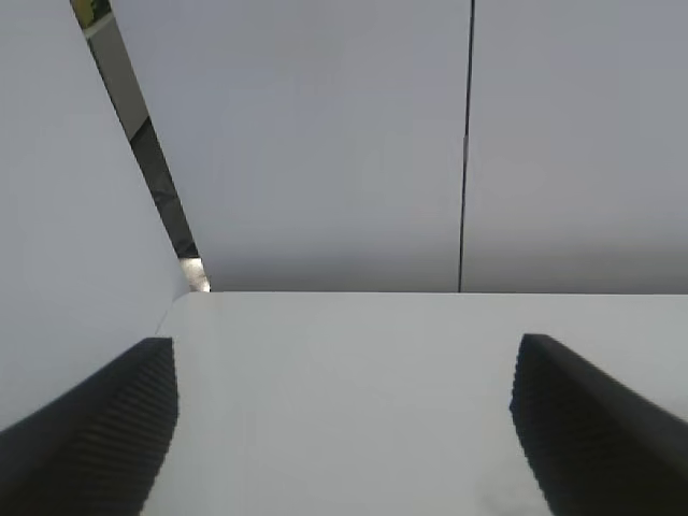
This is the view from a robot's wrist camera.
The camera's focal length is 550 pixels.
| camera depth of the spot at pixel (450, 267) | 79.6 cm |
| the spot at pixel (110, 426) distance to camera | 9.1 cm |
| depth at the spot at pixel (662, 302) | 66.7 cm |
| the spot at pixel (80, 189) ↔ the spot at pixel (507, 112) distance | 46.9 cm |
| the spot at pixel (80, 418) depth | 8.4 cm |
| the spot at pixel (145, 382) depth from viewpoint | 10.4 cm |
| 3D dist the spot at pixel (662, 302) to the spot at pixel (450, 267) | 26.8 cm |
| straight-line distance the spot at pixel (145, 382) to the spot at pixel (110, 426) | 1.3 cm |
